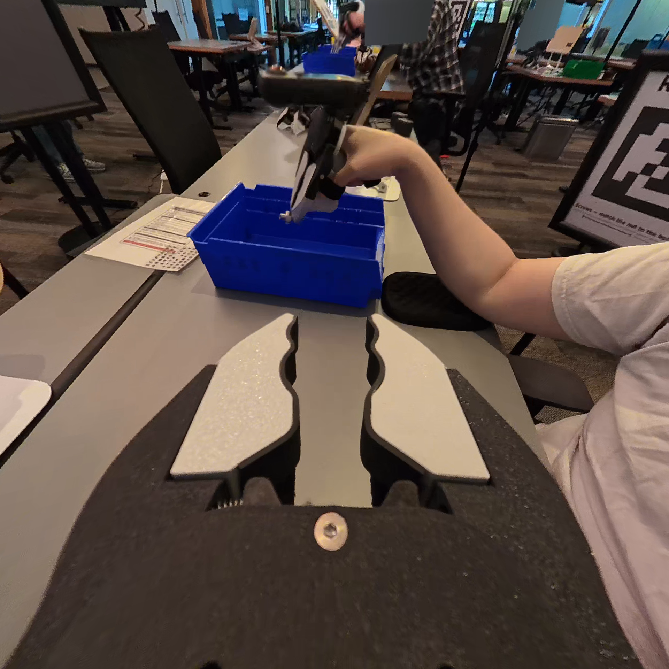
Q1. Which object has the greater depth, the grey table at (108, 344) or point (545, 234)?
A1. point (545, 234)

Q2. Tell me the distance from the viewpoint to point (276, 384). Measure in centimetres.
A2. 8.6cm

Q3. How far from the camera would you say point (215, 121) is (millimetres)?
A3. 3898mm

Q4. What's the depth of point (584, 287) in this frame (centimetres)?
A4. 31.9cm

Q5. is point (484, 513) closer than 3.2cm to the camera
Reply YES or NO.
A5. NO

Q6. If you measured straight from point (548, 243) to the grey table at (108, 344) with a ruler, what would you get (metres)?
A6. 2.616m

